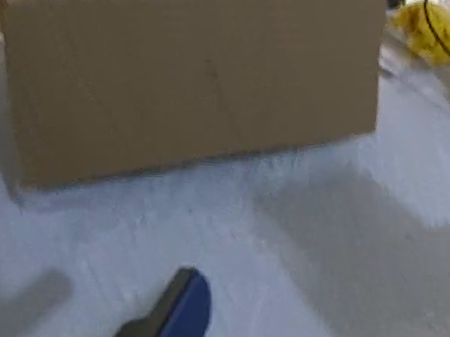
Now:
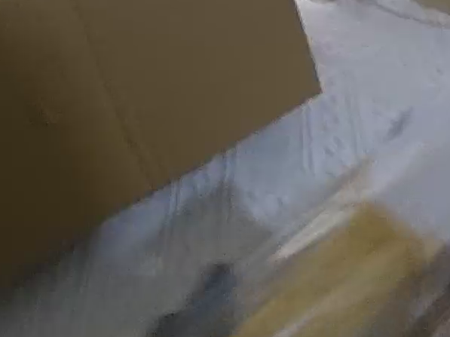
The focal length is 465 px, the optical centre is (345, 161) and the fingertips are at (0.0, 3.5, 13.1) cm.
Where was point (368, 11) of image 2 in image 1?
[410, 95]
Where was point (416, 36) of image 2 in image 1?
[441, 121]
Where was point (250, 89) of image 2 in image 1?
[335, 113]
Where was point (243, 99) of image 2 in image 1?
[328, 118]
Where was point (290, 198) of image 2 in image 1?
[336, 195]
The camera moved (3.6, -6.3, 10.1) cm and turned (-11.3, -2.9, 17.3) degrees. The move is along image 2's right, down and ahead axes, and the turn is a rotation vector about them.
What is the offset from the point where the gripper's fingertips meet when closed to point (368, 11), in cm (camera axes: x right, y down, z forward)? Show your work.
Same point in image 1: (410, 95)
Lens distortion: too large to triangulate
Depth ≈ 34.2 cm
Right of the camera ≈ 1.8 cm
Down from the camera ≈ -11.5 cm
Offset = (right, down, depth) - fingertips = (1.8, -11.5, 34.2) - (0.0, 3.5, 13.1) = (1.8, -15.0, 21.1) cm
Between the fingers? no
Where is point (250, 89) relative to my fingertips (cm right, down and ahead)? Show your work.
Same point in image 1: (335, 113)
Lens distortion: small
Without the rotation = (335, 113) rotated by (11.3, 2.9, -17.3) degrees = (330, 20)
Parallax in x = 330 - 250 = 80 px
Pixels from centre = 330 - 345 = -15 px
Depth = (focal length · move right - pixels from centre · move ahead) / parallax = (465 · 3.6 - (-15) · 10.1) / 80 = (1674 - (-151.5)) / 80 = 1825.5 / 80 = 22.8 cm
Right of the camera ≈ -4.8 cm
Down from the camera ≈ -3.6 cm
Offset = (right, down, depth) - fingertips = (-4.8, -3.6, 22.8) - (0.0, 3.5, 13.1) = (-4.8, -7.1, 9.7) cm
Between the fingers? no
